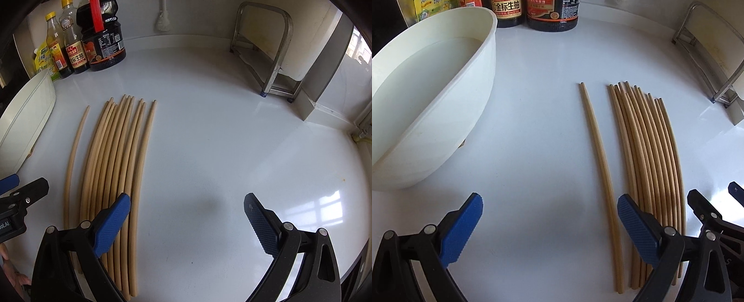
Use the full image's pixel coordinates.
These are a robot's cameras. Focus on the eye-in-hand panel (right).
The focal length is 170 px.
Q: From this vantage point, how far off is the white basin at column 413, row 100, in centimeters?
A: 14.6
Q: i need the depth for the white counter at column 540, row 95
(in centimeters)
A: 18.7
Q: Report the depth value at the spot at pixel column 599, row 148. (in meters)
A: 0.165
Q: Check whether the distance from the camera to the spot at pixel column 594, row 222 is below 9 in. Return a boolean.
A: True
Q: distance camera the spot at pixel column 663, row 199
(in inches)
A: 5.8
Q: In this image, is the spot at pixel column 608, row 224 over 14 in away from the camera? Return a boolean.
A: False
